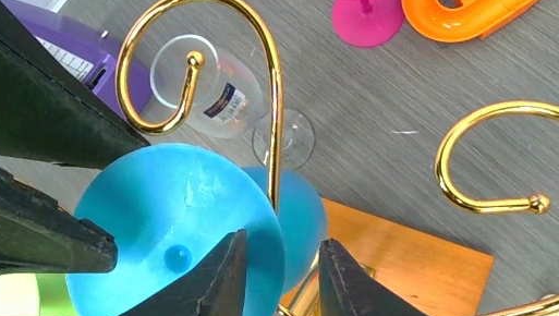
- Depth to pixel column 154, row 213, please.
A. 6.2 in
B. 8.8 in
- A. 6.2 in
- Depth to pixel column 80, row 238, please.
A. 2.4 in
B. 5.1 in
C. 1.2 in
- B. 5.1 in
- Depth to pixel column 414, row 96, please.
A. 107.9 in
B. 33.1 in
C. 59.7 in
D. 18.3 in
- D. 18.3 in
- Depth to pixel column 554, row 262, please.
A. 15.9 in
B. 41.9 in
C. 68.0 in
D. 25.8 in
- A. 15.9 in
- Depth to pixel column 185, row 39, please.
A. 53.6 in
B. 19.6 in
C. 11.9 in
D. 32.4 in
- C. 11.9 in
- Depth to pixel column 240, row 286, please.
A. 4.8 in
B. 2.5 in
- A. 4.8 in
